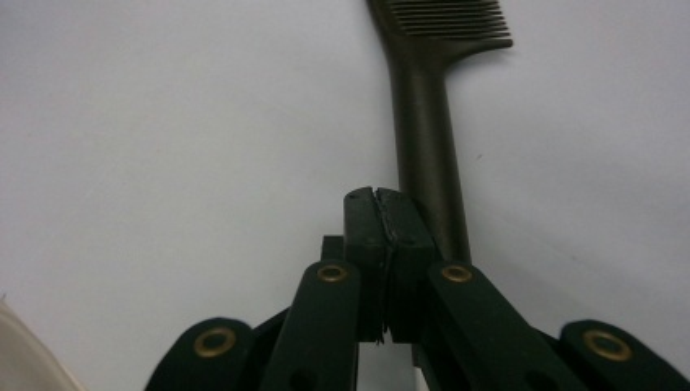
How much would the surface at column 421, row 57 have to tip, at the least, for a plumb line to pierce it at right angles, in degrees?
roughly 8 deg
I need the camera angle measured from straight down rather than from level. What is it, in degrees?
roughly 19 deg
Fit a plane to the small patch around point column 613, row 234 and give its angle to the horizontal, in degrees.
roughly 0 deg
